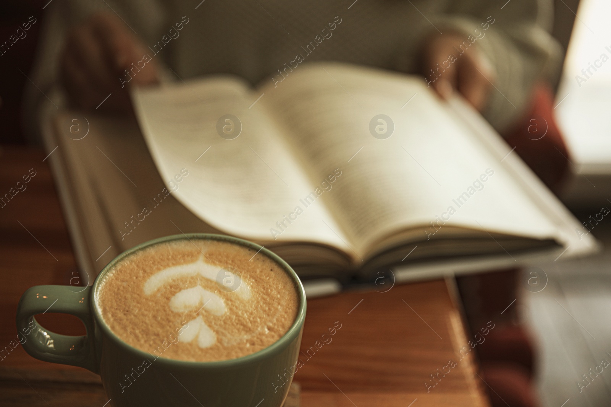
open gripper how much for the cup handle, in meters? Tell me briefly.
For the cup handle, the width is 0.038 metres.

Please tell me whether the cup handle or the open book is farther from the camera. Use a full sentence.
Out of the cup handle and the open book, the one further from the camera is the open book.

what is distance between the open book @ x=353, y=173 and the book page @ x=398, y=156
[meters] Use a full sentence.
The 3D distance between the open book @ x=353, y=173 and the book page @ x=398, y=156 comes to 0.041 metres.

Compute the depth of the book page @ x=398, y=156 in camera coordinates. [meters] Use a full sentence.
The book page @ x=398, y=156 appears at a camera distance of 0.534 metres.

